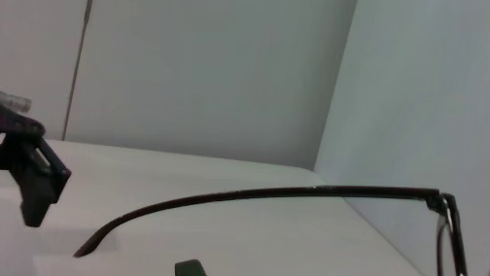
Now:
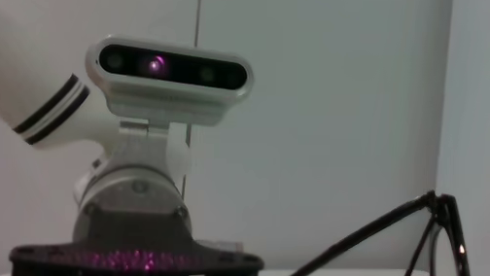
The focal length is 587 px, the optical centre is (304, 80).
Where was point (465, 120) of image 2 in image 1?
[363, 35]
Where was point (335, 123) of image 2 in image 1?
[239, 21]
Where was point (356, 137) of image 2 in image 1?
[257, 38]
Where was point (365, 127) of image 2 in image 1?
[267, 30]
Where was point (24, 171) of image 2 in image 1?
out of view
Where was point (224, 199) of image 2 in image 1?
[114, 81]
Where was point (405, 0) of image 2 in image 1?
out of view
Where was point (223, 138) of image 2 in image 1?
[119, 19]
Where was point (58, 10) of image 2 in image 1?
out of view
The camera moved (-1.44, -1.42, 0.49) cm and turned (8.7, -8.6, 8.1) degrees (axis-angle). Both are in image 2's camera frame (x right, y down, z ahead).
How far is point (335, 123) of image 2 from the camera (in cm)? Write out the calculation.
Match in image 1: (239, 21)
Lens distortion: small
Without the rotation = (239, 21) rotated by (-8.7, 8.6, -8.1) degrees = (326, 114)
Parallax in x = 326 - 335 = -9 px, too small to triangulate
Estimated depth ≈ 87.8 cm
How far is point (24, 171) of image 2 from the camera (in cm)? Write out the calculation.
Match in image 1: out of view, so can't triangulate
Estimated depth ≈ 76.7 cm
